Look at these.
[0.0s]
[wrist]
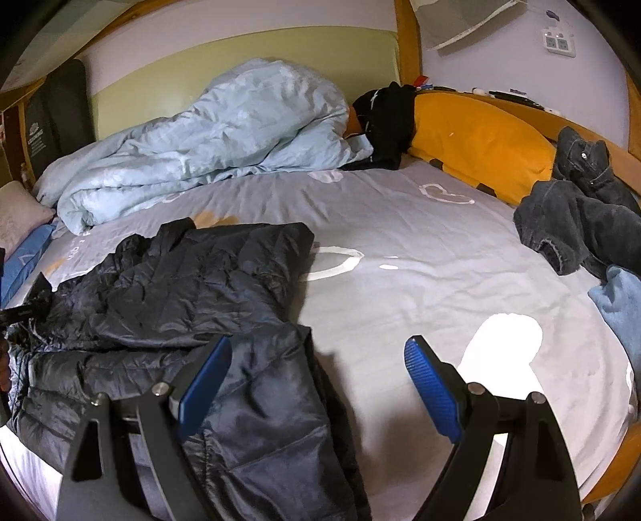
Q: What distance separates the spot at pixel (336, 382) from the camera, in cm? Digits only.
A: 18.0
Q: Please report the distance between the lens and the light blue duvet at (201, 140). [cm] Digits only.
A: 55.8
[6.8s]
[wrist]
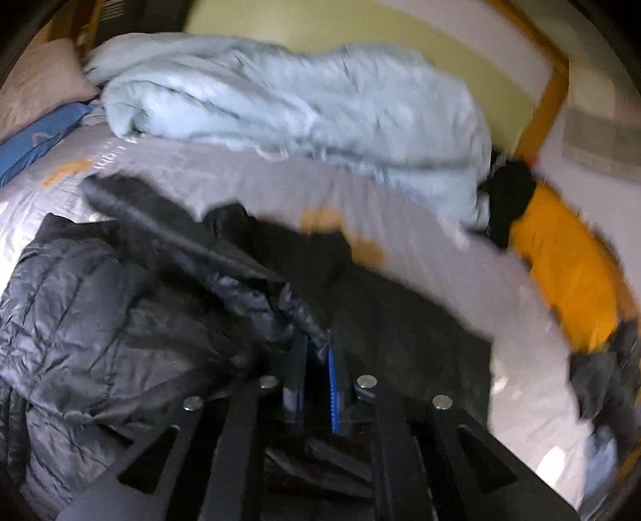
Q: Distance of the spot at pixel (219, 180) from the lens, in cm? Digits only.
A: 36.8
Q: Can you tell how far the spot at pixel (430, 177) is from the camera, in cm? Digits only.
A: 49.2
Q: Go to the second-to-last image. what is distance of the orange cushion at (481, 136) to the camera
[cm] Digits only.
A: 41.4
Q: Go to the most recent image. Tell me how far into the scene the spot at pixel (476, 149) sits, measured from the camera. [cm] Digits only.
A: 44.8
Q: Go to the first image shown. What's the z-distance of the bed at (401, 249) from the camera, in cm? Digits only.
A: 30.6
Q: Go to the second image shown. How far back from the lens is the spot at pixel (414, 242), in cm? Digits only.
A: 39.9
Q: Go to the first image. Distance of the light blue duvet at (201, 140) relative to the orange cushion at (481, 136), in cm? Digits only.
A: 71.7
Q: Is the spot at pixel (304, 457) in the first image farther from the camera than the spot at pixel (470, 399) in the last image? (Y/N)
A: N.
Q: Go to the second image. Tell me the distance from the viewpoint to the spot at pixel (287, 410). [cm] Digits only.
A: 6.7
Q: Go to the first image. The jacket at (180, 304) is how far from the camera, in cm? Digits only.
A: 22.0
